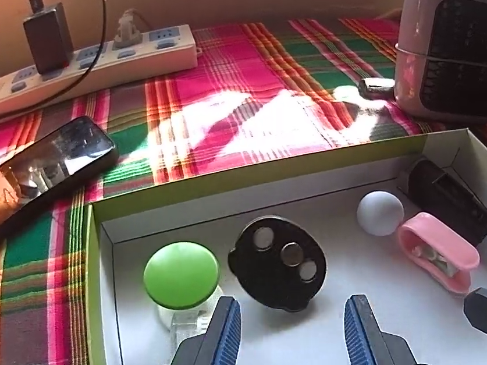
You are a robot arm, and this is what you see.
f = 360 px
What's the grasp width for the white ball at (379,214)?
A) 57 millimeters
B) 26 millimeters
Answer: B) 26 millimeters
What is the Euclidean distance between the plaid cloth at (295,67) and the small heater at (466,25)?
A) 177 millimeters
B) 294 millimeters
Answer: A) 177 millimeters
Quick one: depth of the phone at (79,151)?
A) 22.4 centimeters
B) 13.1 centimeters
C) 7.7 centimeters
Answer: A) 22.4 centimeters
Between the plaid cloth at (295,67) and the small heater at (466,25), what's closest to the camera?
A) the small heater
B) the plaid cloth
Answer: A) the small heater
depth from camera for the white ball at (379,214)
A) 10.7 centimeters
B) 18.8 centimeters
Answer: B) 18.8 centimeters
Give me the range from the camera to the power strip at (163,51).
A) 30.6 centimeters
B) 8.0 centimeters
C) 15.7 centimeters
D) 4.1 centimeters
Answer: A) 30.6 centimeters
